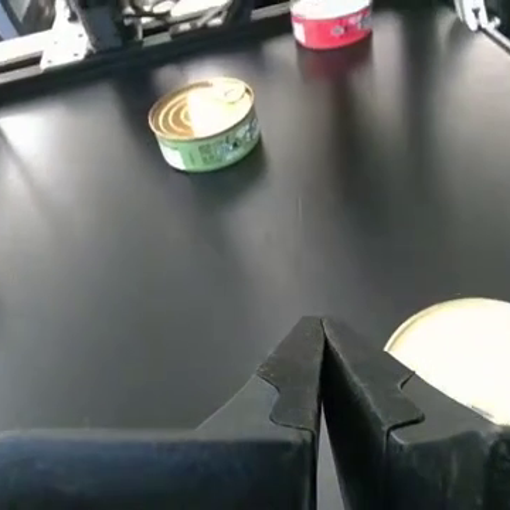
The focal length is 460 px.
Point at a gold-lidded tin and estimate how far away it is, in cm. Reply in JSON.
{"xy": [204, 126], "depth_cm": 35.1}
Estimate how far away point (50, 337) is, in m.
0.277
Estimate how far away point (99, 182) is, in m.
0.376
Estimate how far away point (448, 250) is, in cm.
27.4
